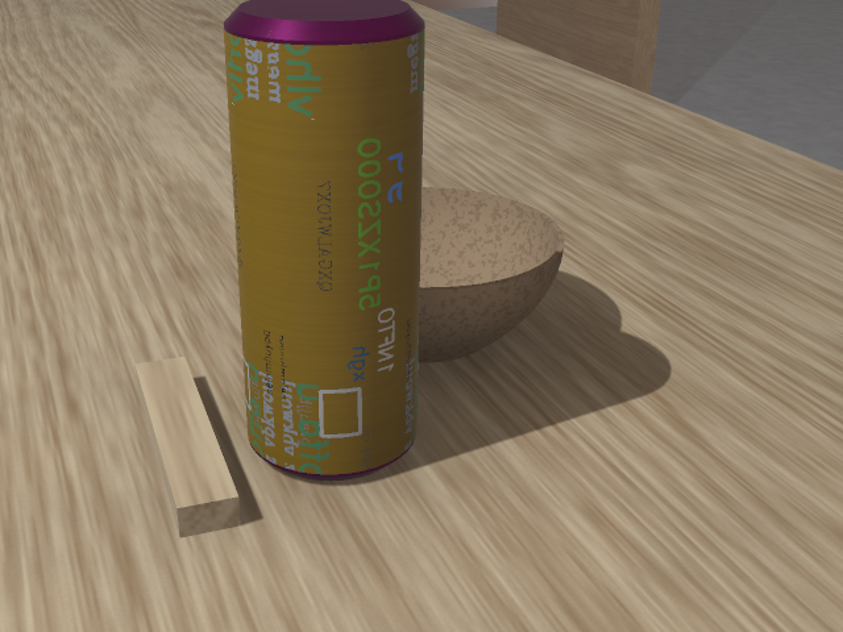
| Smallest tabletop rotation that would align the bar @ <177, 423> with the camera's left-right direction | 69° |
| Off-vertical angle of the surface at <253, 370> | 1° |
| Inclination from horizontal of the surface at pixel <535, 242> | 72° |
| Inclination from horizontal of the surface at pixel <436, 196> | 84° |
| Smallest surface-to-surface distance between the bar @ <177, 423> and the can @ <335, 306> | 1.1 centimetres |
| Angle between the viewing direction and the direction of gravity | 64° |
